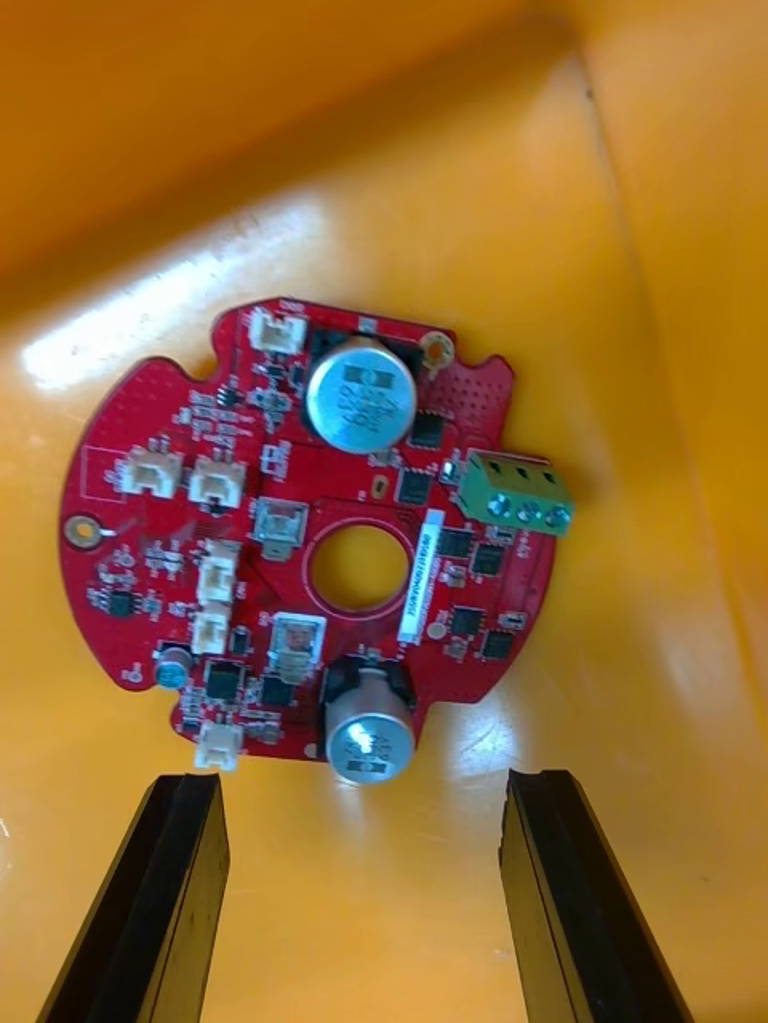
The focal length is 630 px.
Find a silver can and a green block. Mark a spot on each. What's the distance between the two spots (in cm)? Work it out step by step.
Silver can: at (373, 739), depth: about 11.2 cm
Green block: at (514, 491), depth: about 10.1 cm
Gap across the image: about 4.9 cm
Depth gap = 11.2 - 10.1 = 1.1 cm
Distance = sqrt(gap across the image^2 + depth gap^2) = sqrt(4.9^2 + 1.1^2) = 5.0 cm
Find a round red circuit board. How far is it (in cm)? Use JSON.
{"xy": [258, 526], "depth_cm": 11.2}
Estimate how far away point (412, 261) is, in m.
0.106
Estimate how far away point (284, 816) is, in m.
0.146
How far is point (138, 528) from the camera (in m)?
0.111
